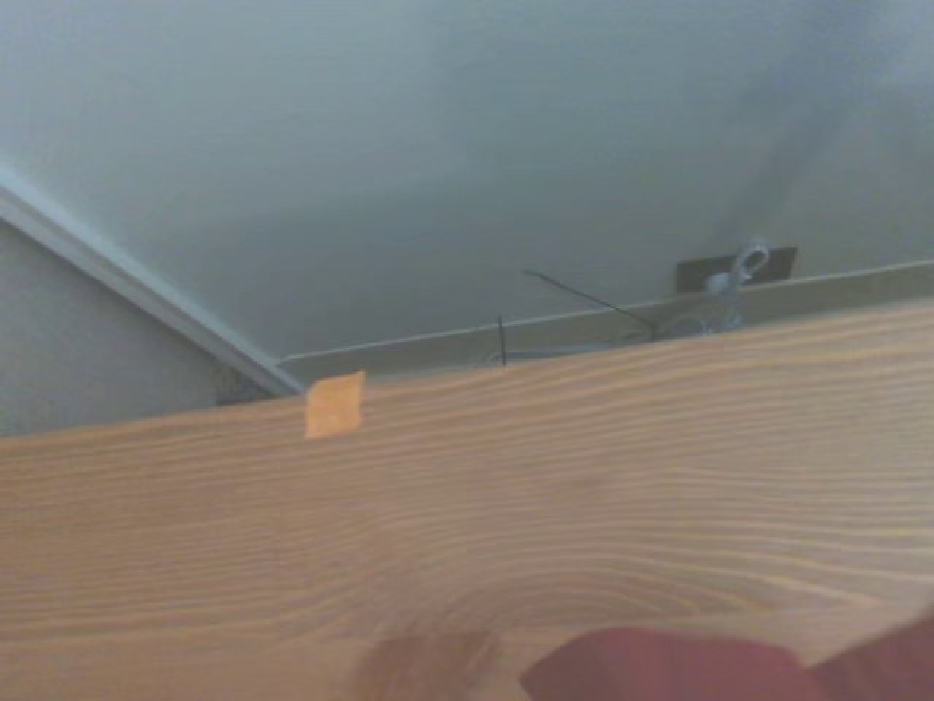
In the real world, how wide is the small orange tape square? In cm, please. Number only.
2.0
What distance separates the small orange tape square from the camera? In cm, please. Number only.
32.5
